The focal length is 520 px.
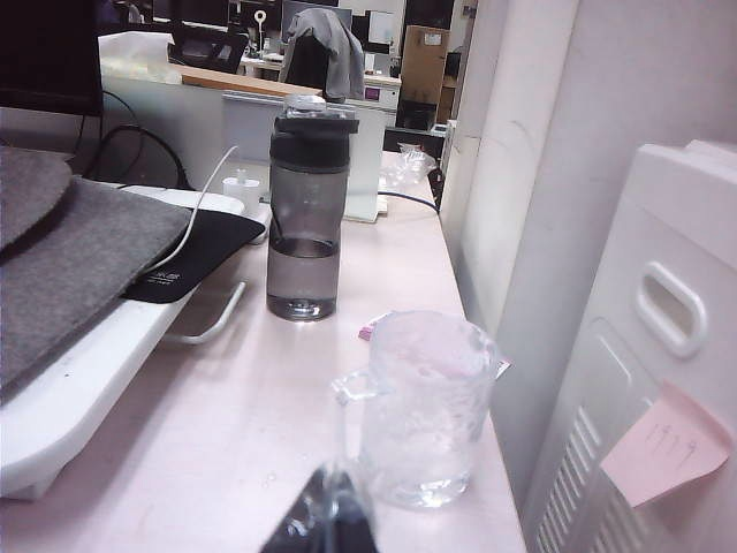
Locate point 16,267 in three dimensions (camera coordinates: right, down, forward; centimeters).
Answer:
(-26.5, -0.7, 38.4)

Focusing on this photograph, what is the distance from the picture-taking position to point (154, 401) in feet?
1.250

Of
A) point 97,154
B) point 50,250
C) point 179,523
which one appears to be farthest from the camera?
point 97,154

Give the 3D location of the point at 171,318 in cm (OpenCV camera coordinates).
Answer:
(-15.7, 3.1, 39.8)

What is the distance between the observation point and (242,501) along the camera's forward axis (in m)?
0.311

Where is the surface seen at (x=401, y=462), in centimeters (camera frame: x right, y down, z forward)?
(1.4, 10.9, 30.9)

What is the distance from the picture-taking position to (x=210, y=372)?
1.372 ft

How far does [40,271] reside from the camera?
384 mm

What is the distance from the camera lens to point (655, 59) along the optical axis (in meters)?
0.428

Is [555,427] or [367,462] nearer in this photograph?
[367,462]

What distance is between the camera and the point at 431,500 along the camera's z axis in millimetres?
324

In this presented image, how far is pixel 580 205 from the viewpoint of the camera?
469 mm

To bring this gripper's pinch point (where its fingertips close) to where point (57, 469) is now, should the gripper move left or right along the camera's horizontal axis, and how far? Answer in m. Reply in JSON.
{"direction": "left", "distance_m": 0.152}

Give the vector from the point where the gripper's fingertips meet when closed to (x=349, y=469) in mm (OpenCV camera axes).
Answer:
(-9, 87, 246)

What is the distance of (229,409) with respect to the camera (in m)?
0.382

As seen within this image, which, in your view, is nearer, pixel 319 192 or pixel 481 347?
pixel 481 347

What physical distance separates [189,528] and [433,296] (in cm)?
36.2

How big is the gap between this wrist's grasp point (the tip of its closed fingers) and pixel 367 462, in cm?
23.4

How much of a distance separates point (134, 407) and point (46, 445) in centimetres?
11.4

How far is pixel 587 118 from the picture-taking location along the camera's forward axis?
0.444 m

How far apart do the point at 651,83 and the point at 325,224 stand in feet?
0.980

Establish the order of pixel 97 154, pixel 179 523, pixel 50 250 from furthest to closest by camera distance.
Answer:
pixel 97 154
pixel 50 250
pixel 179 523

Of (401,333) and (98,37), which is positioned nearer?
(401,333)

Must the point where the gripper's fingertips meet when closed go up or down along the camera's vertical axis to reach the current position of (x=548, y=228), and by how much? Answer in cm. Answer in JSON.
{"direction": "up", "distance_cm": 8.3}

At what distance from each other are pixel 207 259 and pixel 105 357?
0.154 metres

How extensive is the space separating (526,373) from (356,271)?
22.8 centimetres

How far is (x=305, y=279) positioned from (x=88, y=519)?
0.850ft
